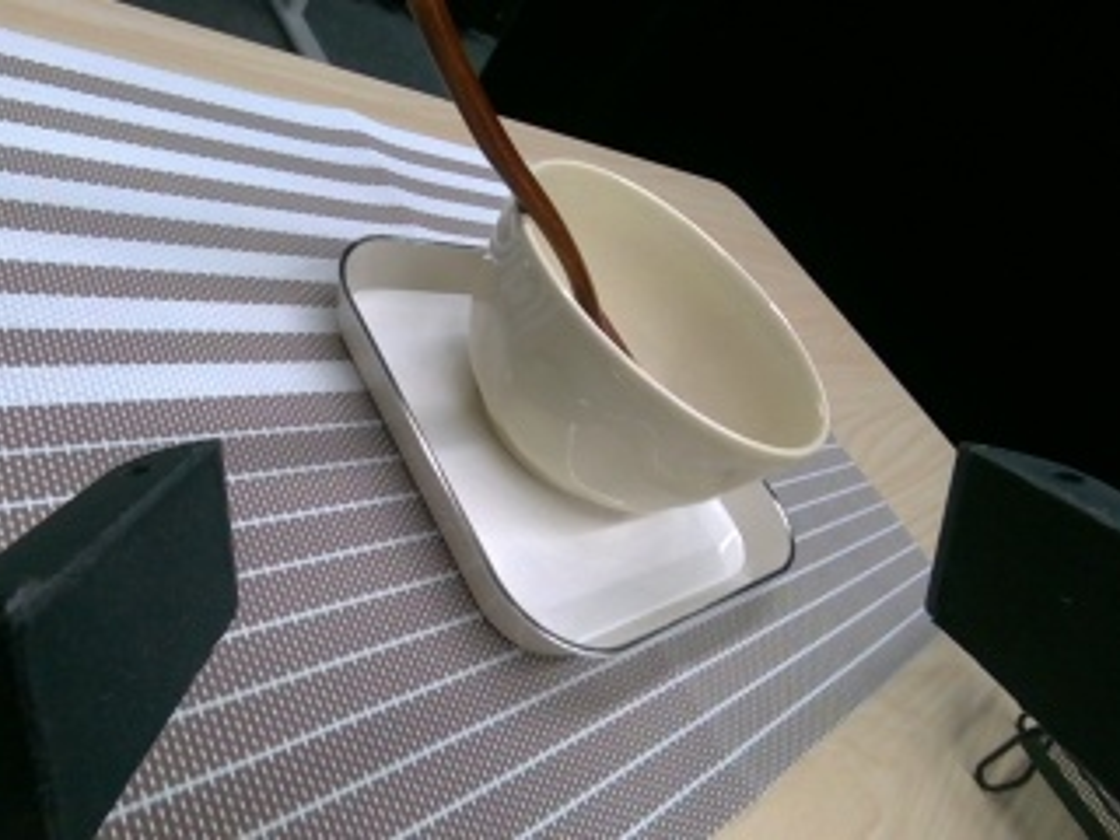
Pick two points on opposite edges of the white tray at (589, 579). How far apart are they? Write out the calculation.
Physical size ≈ 14.5 cm
Edges: (340, 319), (698, 611)
Size in pixels = sqrt((698 - 340)^2 + (611 - 319)^2) = 462 px
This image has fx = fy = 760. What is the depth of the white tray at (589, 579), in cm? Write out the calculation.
Depth = focal length * physical size / size in pixels = 760 * 14.5 / 462 = 23.9 cm
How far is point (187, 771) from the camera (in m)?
0.141
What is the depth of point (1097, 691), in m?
0.074
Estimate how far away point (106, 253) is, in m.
0.208
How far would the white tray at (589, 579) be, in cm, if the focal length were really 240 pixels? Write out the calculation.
Depth = focal length * physical size / size in pixels = 240 * 14.5 / 462 = 7.5 cm
